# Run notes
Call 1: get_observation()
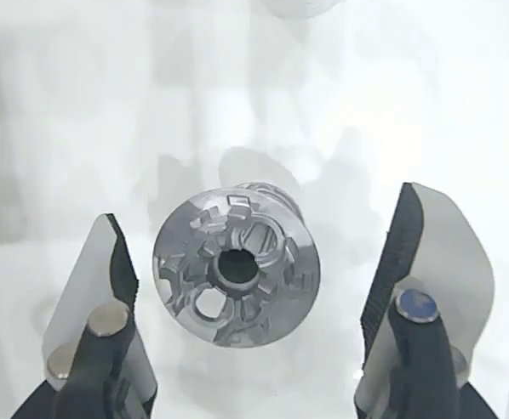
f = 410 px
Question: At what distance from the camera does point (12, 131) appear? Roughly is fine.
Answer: Approximately 8 inches.

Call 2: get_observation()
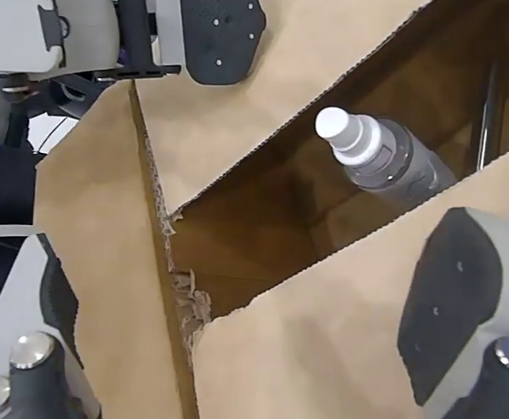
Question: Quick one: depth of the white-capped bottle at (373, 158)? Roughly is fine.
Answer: Roughly 8 inches.

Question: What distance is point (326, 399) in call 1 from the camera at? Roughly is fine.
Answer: Point (326, 399) in call 1 sits about 8 inches away.

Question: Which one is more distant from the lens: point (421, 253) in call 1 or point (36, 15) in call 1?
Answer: It would be point (36, 15) in call 1.

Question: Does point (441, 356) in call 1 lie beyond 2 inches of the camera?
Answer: Yes.

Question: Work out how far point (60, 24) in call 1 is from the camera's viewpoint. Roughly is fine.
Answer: I'd say 7 inches.

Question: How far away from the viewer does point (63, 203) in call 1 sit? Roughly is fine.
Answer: Roughly 8 inches.

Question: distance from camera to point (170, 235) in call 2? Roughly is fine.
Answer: Roughly 9 inches.

